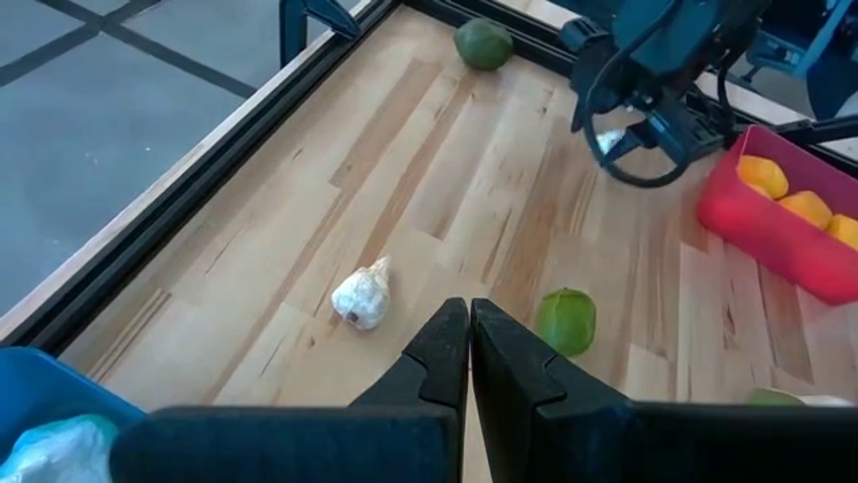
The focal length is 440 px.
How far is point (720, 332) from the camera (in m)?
0.393
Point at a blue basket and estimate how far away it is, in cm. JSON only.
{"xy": [48, 395], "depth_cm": 22.8}
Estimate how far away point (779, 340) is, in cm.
40.4
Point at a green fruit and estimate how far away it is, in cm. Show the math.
Pixel: (484, 40)
Edges: (464, 25), (503, 64)
Span in the image = sqrt((503 - 464)^2 + (64 - 25)^2) = 55 px
True span: about 6.4 cm
Distance from the camera = focal length * true span / span in the image = 440 * 6.4 / 55 = 51.2 cm
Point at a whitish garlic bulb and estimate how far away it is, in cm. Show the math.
Pixel: (362, 294)
Edges: (353, 274), (386, 310)
Span in the image = sqrt((386 - 353)^2 + (310 - 274)^2) = 49 px
True span: about 3.3 cm
Distance from the camera = focal length * true span / span in the image = 440 * 3.3 / 49 = 29.6 cm
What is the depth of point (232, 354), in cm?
28.6
